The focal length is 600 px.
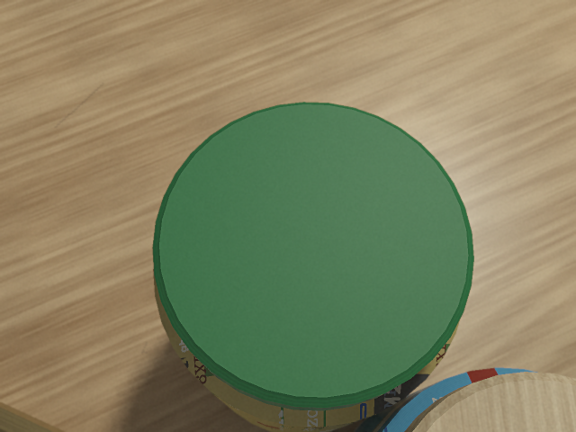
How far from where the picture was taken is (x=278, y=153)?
15.0cm

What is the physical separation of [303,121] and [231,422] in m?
0.137

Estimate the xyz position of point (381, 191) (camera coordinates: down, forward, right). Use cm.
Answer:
(-0.6, 14.7, 2.3)

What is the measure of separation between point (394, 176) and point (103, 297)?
15.5cm

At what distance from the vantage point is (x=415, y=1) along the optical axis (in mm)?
313

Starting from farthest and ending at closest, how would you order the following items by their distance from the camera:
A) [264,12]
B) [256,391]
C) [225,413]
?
[264,12], [225,413], [256,391]

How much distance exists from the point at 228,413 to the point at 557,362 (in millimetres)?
136

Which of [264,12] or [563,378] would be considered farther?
[264,12]

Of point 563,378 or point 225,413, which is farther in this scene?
point 225,413

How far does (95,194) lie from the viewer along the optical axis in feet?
0.892

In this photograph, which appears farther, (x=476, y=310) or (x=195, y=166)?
(x=476, y=310)

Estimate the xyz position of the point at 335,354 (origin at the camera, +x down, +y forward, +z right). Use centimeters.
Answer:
(3.0, 13.3, 1.0)

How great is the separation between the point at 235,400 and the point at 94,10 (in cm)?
23.8

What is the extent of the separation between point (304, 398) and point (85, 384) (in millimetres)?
144

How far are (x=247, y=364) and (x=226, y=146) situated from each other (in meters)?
0.054

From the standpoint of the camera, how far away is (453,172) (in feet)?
0.912

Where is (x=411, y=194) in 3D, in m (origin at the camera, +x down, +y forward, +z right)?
(-0.005, 0.147, 0.030)

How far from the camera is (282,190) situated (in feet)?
0.481

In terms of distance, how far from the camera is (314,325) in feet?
0.442

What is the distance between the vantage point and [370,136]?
15.2cm

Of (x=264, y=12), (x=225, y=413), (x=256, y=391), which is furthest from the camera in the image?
(x=264, y=12)

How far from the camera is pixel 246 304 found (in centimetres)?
13.6

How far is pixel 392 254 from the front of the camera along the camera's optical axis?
0.463 feet
